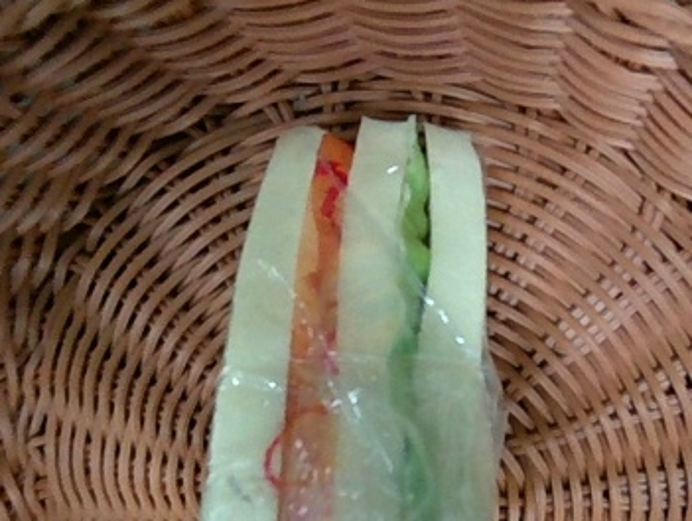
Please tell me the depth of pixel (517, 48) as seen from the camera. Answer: 16.1 cm
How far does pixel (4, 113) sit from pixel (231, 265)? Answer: 6.2 cm
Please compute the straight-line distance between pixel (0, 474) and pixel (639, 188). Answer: 18.9 cm
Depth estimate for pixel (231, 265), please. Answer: 20.9 cm
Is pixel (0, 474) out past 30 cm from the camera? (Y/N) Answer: N
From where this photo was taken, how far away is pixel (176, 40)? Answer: 17.5 cm
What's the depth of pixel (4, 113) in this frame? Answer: 18.2 cm
